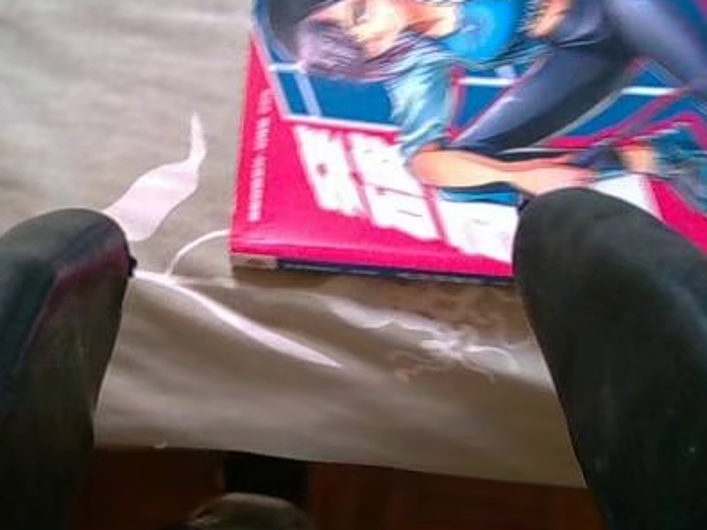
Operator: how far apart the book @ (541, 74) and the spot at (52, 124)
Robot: About 0.176 metres apart.
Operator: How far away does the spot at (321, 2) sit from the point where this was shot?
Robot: The depth is 0.258 metres.
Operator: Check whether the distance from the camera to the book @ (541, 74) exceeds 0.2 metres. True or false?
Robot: True.
